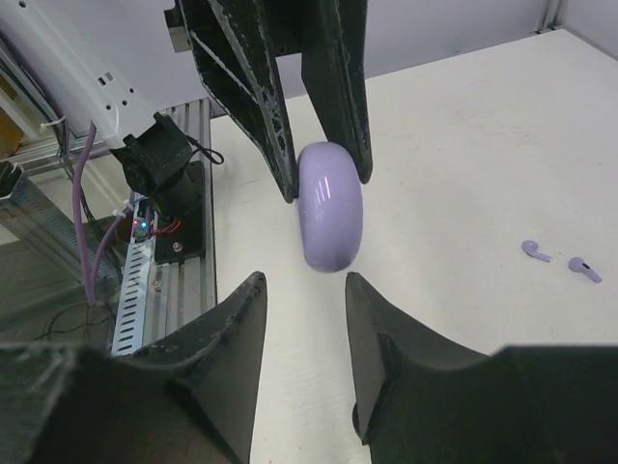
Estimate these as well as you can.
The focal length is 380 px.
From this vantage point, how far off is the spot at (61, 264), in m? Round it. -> Depth: 0.99 meters.
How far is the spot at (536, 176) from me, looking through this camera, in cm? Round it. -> Somewhere near 49 centimeters.
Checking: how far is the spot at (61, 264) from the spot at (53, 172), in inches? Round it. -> Roughly 13 inches in a straight line.
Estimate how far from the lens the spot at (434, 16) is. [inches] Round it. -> 29 inches or so.
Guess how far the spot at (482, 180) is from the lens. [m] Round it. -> The depth is 0.50 meters.
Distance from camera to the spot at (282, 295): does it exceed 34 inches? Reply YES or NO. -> NO
